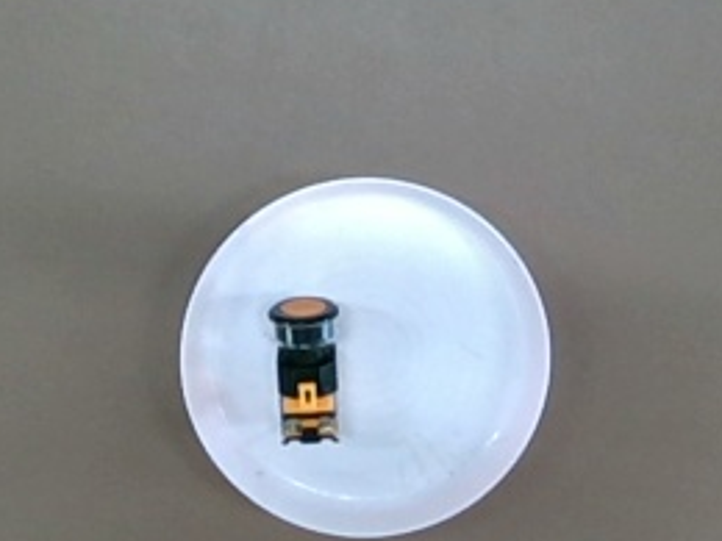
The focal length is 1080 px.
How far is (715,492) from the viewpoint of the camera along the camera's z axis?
0.570 meters

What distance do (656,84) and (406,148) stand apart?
0.128m

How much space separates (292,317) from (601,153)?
175 millimetres

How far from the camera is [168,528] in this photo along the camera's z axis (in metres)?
0.569

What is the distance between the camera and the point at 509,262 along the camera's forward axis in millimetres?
536

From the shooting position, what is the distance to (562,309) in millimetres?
554

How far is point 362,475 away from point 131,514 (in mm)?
124

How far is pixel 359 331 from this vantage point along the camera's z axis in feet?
1.799

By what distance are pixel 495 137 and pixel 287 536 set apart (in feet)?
0.775

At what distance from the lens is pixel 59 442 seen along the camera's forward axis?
56.0 centimetres

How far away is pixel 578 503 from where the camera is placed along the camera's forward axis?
570 millimetres

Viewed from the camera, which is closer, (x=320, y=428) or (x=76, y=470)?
(x=320, y=428)

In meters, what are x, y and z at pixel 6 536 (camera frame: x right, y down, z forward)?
(-0.189, 0.142, 0.568)

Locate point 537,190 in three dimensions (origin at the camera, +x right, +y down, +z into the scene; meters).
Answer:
(0.088, -0.041, 0.544)

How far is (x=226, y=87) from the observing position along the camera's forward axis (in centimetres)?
53.3

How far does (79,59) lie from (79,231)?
0.086m

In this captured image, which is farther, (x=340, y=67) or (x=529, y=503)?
(x=529, y=503)

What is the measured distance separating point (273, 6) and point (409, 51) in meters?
0.070

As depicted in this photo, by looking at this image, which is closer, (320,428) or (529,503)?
(320,428)

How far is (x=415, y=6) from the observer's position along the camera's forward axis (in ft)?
1.734

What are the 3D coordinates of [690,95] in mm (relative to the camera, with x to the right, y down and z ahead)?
(164, -87, 538)
